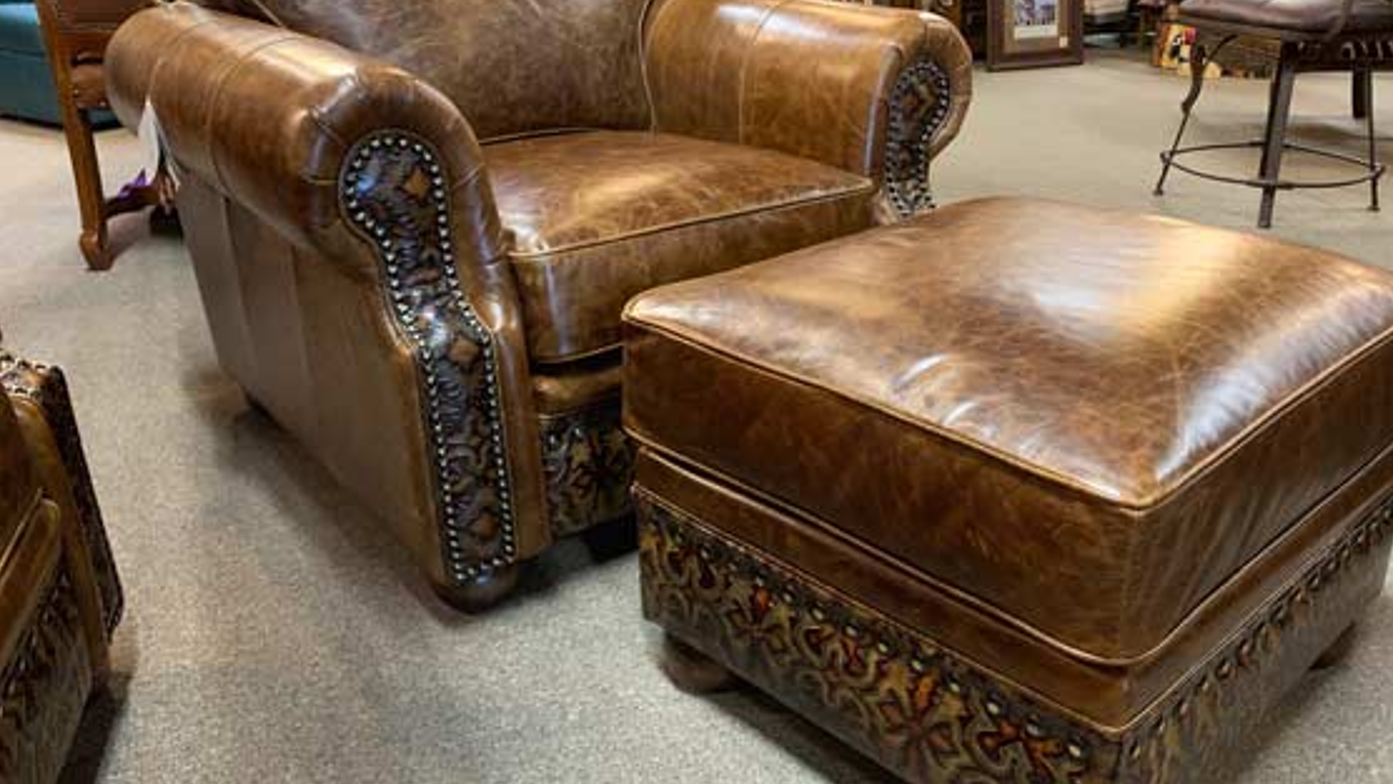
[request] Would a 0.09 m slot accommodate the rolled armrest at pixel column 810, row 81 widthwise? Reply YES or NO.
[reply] NO.
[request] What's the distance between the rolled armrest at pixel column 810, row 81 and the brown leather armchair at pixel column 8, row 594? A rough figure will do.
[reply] 1.2 m.
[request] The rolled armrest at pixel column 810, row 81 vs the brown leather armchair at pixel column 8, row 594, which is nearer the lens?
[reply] The brown leather armchair.
